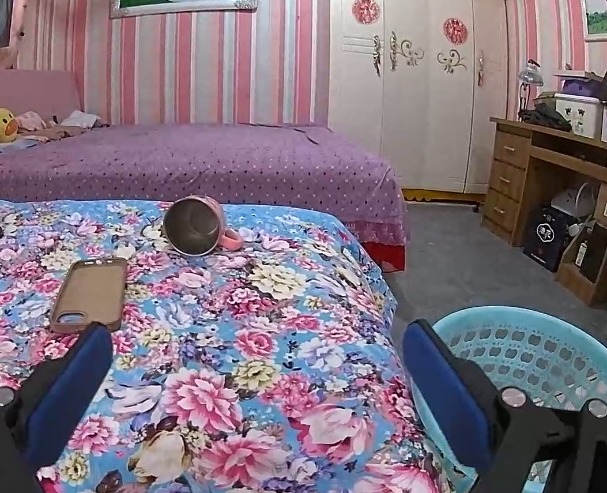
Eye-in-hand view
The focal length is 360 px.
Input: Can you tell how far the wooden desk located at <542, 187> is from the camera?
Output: 1768 millimeters
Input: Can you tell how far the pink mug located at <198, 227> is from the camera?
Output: 468 millimeters
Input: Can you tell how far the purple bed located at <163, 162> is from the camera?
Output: 1120 millimeters
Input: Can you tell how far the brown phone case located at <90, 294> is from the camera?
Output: 333 millimeters
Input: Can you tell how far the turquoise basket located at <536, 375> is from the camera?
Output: 341 millimeters
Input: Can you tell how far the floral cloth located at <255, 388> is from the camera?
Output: 253 millimeters
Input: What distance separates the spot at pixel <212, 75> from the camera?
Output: 2713 millimeters
